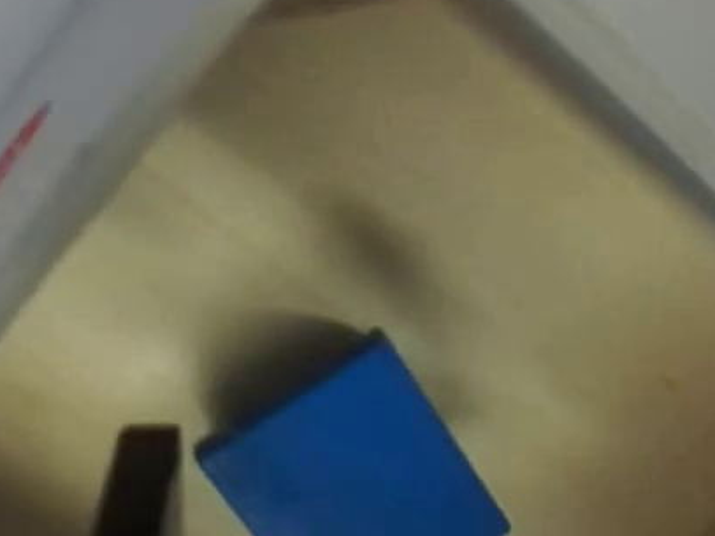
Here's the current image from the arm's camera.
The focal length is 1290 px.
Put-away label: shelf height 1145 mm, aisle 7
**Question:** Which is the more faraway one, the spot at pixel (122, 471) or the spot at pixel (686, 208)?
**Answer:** The spot at pixel (686, 208) is the farther one.

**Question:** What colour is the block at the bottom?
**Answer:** Blue

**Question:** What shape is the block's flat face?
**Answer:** The block's flat face looks rectangular.

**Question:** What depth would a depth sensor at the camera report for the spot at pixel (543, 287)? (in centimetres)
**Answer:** It's 18.9 centimetres away.

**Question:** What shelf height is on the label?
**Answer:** The label gives a shelf height of 1145 mm.

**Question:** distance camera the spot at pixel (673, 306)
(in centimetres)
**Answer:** That's 19.5 centimetres.

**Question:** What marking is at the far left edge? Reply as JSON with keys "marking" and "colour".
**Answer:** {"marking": "streak", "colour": "red"}

